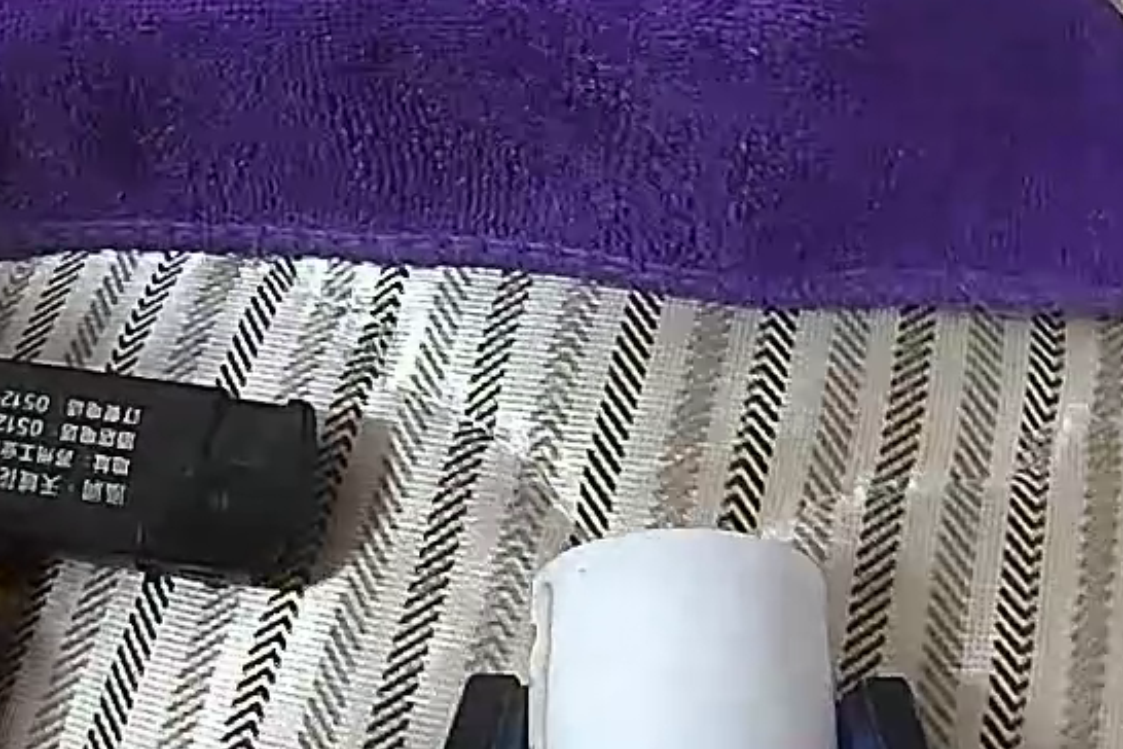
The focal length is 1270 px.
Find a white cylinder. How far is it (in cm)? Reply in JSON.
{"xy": [687, 721], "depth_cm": 9.9}
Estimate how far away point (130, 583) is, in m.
0.135
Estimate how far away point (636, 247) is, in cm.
14.6
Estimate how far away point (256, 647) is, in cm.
13.2
